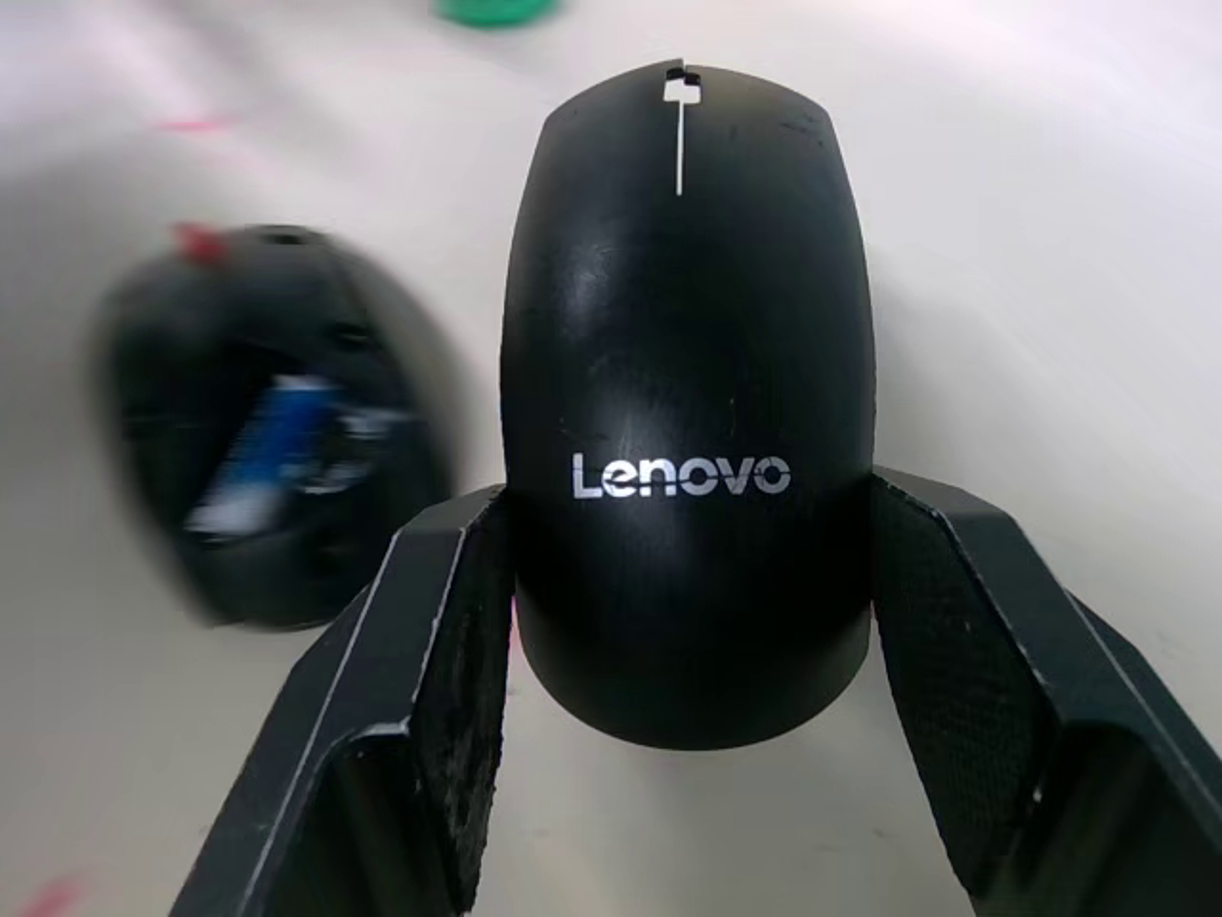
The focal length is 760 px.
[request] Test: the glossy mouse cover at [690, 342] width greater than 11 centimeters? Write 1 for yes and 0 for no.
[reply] 0
